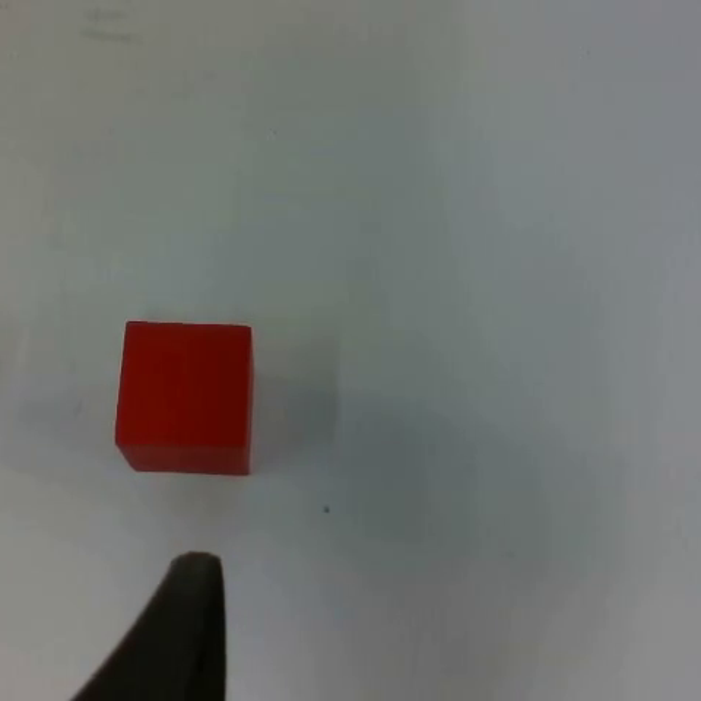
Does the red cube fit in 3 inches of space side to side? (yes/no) yes
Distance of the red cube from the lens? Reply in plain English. I'd estimate 12.7 inches.
